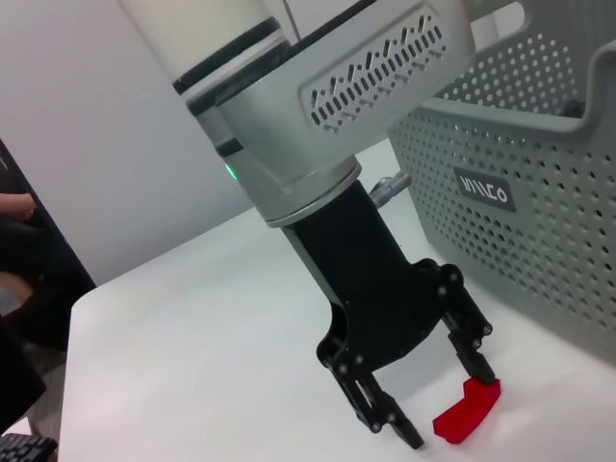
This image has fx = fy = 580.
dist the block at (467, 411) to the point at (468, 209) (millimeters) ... 129
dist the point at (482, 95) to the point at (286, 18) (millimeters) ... 337
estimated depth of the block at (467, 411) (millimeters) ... 338
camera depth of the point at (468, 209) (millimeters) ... 387
